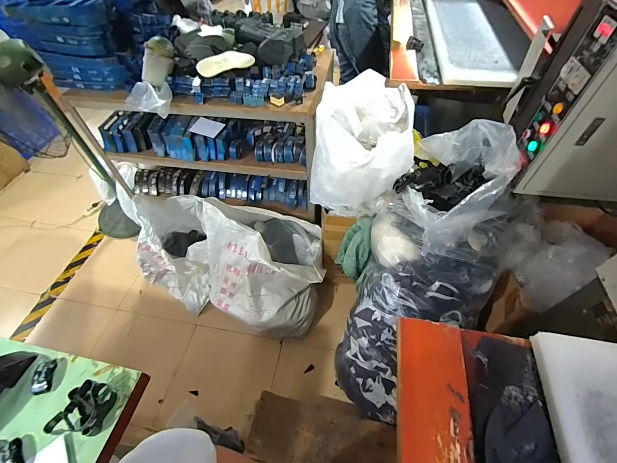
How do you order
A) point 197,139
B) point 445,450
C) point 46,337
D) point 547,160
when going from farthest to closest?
point 46,337 → point 197,139 → point 547,160 → point 445,450

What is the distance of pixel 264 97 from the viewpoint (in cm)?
112.5

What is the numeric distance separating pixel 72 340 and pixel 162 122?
3.841ft

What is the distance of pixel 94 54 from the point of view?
115.8 cm

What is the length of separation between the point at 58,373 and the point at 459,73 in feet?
5.476

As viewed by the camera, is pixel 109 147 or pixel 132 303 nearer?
pixel 109 147

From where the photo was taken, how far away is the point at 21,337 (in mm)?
1471

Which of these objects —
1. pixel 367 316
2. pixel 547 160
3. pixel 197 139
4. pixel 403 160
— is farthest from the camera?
pixel 197 139

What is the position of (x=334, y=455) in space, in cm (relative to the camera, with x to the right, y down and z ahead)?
(10.3, 88.6, 115.9)

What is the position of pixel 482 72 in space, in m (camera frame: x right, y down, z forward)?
(0.671, -0.613, 1.132)

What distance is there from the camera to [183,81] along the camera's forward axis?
1.182 meters

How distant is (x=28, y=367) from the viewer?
778 millimetres

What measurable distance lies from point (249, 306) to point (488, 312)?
3.381 ft

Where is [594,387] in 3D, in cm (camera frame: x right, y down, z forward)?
(45.6, 24.8, 46.7)

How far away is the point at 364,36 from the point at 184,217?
1.516 metres

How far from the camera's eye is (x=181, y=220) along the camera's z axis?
1650 mm

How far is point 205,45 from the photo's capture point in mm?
1161

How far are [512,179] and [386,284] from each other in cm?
53.9

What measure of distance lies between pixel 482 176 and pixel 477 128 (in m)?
0.161

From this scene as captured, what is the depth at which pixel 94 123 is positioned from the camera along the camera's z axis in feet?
4.325

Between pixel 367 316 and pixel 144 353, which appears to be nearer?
pixel 367 316

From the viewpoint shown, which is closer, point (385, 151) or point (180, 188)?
point (385, 151)

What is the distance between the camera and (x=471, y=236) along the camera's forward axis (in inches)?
39.70
